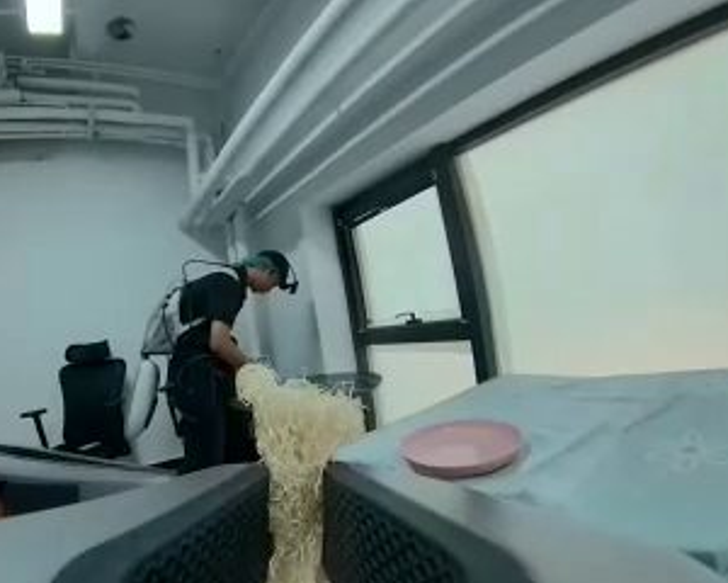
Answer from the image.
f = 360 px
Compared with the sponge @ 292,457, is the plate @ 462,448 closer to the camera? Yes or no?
No.
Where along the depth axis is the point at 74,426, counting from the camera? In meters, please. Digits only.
1.867
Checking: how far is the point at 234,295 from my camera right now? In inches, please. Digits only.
64.5
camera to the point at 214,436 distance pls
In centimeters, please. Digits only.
152.1
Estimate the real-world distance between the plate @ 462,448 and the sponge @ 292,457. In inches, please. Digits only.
29.5
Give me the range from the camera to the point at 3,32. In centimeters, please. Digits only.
138.8
